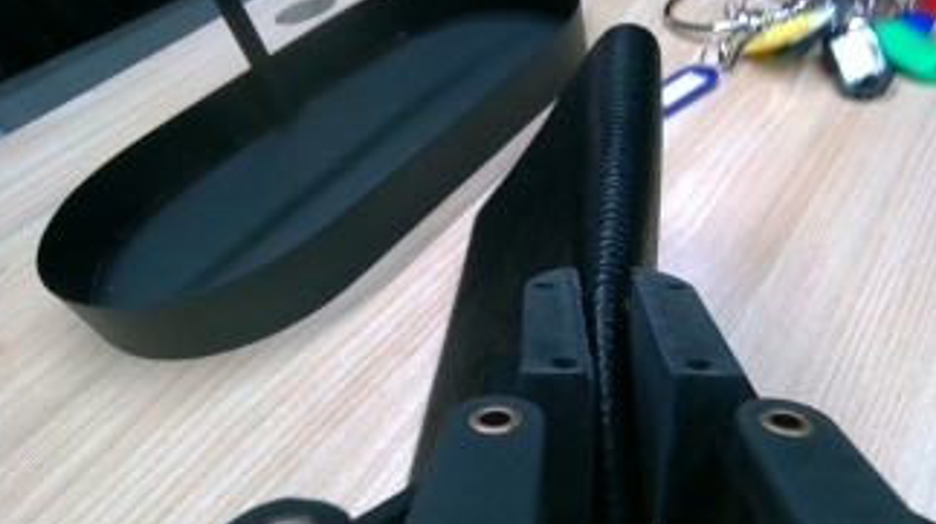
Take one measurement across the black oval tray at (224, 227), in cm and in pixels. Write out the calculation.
True span ≈ 27.9 cm
Edge pixels: (82, 317), (578, 0)
Span in pixels = √((578 - 82)² + (317 - 0)²) = 589 px
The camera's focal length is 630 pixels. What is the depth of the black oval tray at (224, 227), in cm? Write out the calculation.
Depth = focal length × true span / span in pixels = 630 × 27.9 / 589 = 29.8 cm
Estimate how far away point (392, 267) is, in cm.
25.3
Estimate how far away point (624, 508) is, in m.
0.083
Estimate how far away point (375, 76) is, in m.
0.374
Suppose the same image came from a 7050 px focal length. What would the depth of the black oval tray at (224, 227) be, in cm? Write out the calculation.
Depth = focal length × true span / span in pixels = 7050 × 27.9 / 589 = 333.9 cm
